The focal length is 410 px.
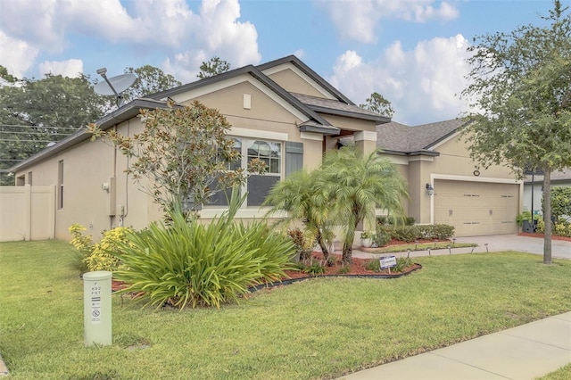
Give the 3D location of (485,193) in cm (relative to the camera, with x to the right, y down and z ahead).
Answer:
(988, 15, 2014)

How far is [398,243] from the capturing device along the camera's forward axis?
49.6ft

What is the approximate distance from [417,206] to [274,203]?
10138 millimetres

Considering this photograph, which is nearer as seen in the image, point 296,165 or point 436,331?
point 436,331

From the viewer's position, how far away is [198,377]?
12.5 ft

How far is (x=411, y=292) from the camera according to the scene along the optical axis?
24.2 feet

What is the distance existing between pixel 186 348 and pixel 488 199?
1927 cm

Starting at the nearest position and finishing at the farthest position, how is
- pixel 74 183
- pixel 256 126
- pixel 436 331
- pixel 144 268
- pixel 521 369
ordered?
pixel 521 369, pixel 436 331, pixel 144 268, pixel 256 126, pixel 74 183

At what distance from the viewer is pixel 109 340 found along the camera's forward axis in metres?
4.67

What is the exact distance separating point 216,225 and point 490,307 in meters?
4.72

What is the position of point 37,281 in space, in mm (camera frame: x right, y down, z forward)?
(-5136, 1890, 8438)

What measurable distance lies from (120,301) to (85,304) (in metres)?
2.01

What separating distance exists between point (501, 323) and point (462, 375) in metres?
2.14

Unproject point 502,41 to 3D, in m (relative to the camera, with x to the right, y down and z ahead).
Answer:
(5.78, -3.95, 10.86)

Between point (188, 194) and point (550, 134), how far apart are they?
8797 mm

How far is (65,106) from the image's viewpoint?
3934 centimetres

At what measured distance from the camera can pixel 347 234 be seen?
8.91 metres

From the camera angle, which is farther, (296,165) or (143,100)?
(296,165)

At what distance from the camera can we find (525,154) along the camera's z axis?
10414 millimetres

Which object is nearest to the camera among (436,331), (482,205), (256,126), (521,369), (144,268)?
(521,369)

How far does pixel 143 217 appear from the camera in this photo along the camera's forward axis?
10.2 meters

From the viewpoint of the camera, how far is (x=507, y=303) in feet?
22.3
